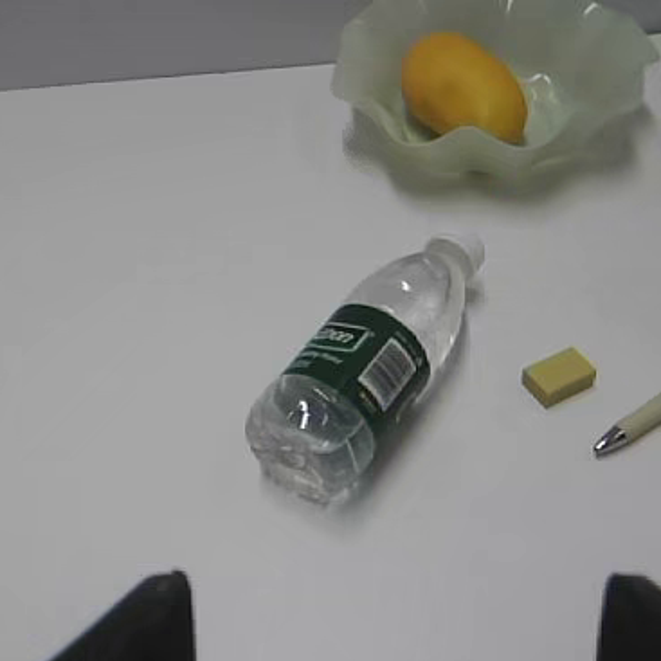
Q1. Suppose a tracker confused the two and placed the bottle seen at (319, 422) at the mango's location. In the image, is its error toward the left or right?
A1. right

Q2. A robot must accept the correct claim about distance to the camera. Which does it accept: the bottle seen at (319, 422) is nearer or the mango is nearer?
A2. the bottle is nearer

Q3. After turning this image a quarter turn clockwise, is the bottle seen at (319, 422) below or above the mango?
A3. above

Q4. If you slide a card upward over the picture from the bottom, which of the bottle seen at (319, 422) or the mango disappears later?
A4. the mango

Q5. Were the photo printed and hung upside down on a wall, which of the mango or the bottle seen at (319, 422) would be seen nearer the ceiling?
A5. the bottle

